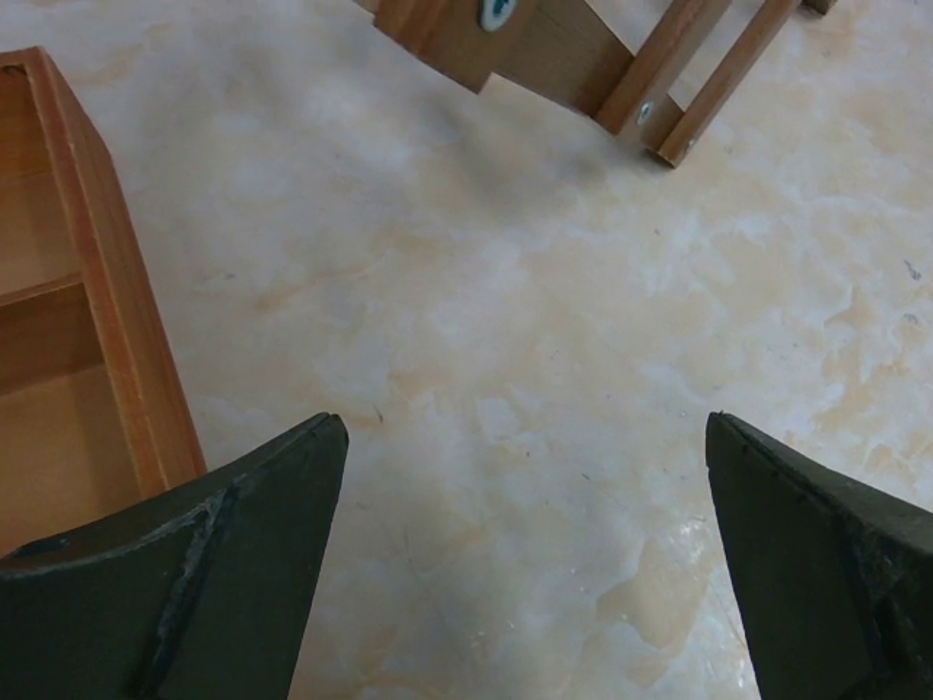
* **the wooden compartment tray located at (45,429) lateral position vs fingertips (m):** 0.150 left
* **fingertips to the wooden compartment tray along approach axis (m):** 0.025
